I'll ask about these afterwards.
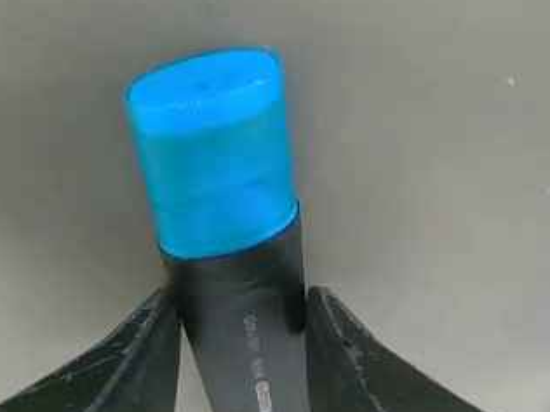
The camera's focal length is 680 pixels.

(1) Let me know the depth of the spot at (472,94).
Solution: Somewhere near 138 millimetres.
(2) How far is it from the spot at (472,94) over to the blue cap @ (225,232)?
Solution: Somewhere around 58 millimetres.
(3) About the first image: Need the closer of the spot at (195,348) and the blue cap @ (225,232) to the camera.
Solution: It's the blue cap @ (225,232).
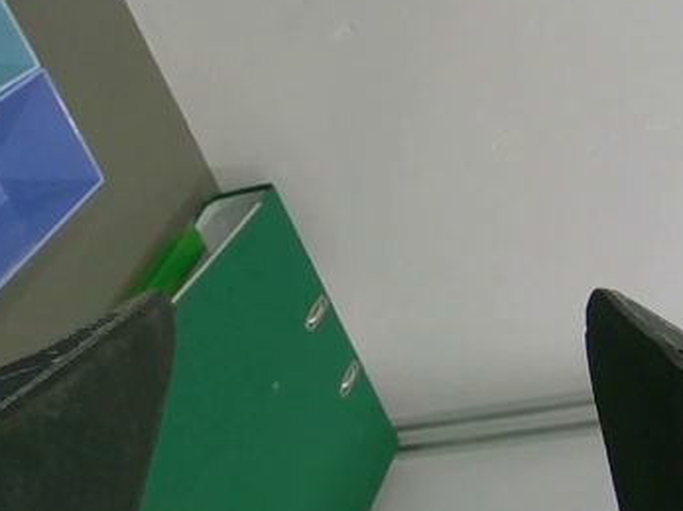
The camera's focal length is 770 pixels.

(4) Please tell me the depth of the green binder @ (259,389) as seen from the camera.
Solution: The camera is 626 millimetres from the green binder @ (259,389).
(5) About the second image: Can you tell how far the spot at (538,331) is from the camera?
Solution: Somewhere near 736 millimetres.
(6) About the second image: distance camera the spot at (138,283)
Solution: Looks like 591 millimetres.
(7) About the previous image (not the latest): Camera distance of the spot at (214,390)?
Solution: Roughly 153 millimetres from the viewpoint.
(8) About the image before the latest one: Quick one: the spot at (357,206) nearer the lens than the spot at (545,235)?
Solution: yes
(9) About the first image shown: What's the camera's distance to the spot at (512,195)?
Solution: 159 millimetres from the camera.
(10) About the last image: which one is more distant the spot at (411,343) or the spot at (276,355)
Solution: The spot at (411,343), it's more distant.
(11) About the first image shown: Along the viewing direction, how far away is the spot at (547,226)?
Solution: It's about 169 millimetres away.
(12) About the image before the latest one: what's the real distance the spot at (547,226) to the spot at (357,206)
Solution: About 54 millimetres.
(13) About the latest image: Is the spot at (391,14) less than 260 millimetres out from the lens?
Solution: no
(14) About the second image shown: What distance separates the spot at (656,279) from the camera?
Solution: It's roughly 671 millimetres from the lens.
